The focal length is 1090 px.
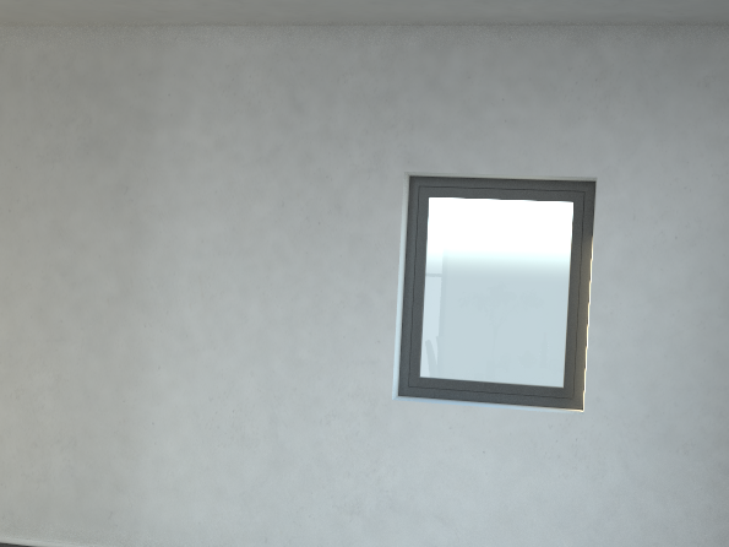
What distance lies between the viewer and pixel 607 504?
5.07 meters

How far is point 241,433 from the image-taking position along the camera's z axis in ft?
17.7

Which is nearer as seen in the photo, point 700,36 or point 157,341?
point 700,36

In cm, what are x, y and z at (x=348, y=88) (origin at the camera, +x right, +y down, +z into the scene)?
(-8, -90, 531)

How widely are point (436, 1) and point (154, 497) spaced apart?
2.78 m

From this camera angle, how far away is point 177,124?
215 inches

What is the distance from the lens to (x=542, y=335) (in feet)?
17.5

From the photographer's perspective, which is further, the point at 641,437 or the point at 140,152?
the point at 140,152

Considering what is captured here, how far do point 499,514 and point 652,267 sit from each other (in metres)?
1.35

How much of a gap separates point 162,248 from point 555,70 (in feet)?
6.91

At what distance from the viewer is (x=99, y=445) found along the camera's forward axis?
552 cm

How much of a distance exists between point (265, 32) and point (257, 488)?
226cm

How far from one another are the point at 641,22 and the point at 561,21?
35cm

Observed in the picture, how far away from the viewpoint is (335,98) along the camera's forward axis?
17.4 feet

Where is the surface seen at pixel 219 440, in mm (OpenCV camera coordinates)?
(-725, 838, 5400)

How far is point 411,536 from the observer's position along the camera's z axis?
5.23 metres

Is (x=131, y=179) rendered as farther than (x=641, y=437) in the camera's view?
Yes

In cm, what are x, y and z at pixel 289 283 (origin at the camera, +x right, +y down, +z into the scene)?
(-37, 5, 535)

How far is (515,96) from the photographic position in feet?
17.0

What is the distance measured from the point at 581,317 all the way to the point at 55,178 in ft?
9.03

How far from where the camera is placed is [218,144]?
542 centimetres
